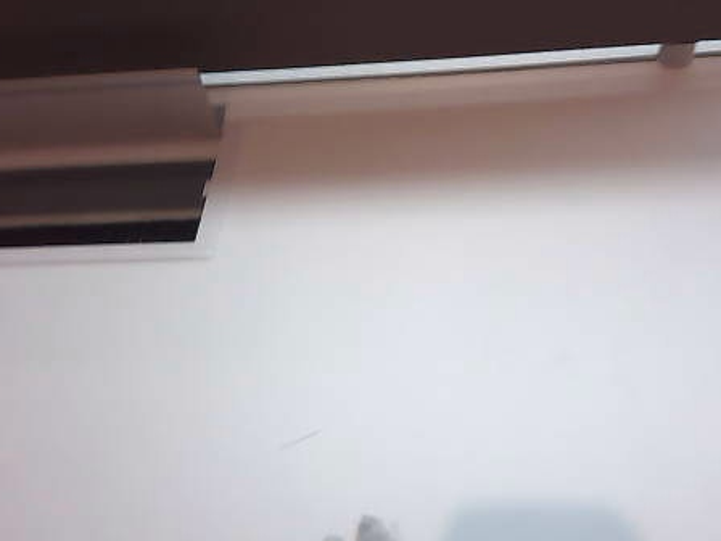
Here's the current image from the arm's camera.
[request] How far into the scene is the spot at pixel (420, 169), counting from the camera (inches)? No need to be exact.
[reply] 19 inches.
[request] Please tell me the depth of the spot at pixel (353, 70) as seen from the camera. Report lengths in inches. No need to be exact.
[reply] 22 inches.
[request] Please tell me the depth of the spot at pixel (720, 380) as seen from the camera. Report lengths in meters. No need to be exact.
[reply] 0.37 meters.
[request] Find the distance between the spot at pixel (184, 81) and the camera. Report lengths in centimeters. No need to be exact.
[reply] 50 centimeters.
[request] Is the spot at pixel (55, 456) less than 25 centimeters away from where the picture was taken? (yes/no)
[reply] No.
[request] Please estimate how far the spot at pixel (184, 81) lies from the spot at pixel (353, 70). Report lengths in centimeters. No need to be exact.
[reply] 13 centimeters.
